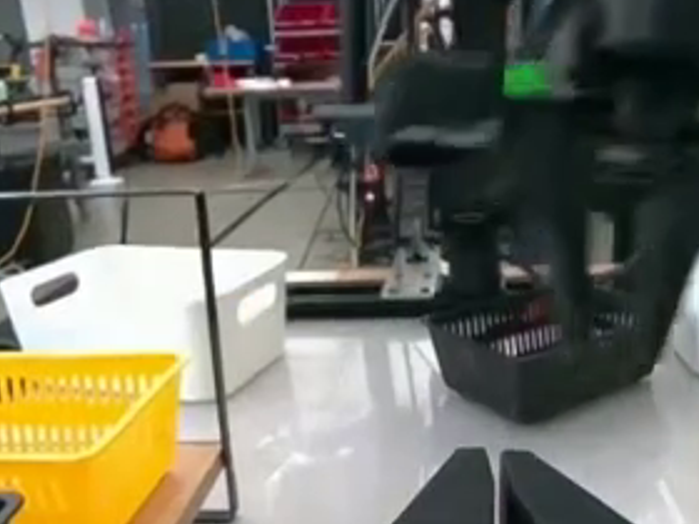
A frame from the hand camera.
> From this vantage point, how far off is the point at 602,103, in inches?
around 11.4 in
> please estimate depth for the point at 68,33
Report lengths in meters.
around 3.851 m
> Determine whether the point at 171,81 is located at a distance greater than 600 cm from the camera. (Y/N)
N
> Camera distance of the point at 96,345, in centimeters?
around 65.5 cm
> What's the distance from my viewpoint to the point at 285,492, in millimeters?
around 483 mm
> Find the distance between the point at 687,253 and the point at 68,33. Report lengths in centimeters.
around 394.0 cm
